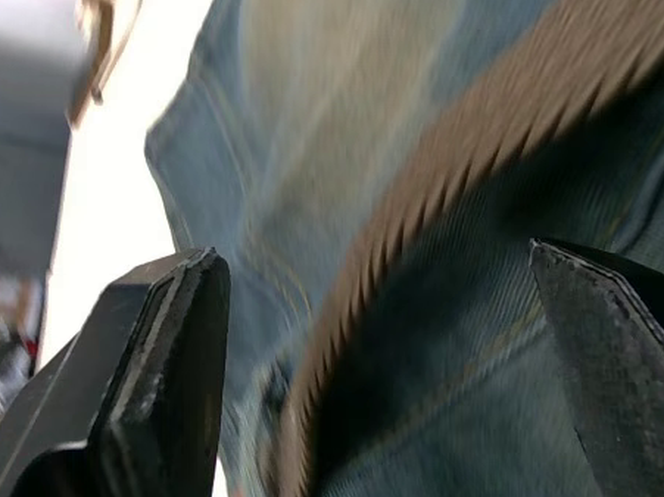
### From the viewpoint of this shot, is the point at (644, 258) under 0.051 metres away? Answer yes or no.
no

### depth from camera for the point at (468, 349)
I'd say 0.114 metres.

### Distance of the point at (333, 105) relative to the point at (468, 349)?
Estimated: 0.121 metres.

### How much distance lies between the point at (574, 194) and the point at (164, 393), point to point?
Approximately 0.073 metres.

### What's the distance from my viewpoint to the point at (373, 487)?
Somewhere near 0.130 metres.

### Is the point at (333, 105) nearer to the camera than the point at (574, 194), or the other way round?
I'd say the point at (574, 194).

### What's the range from the camera to the point at (164, 393)?
It's 0.061 metres away.

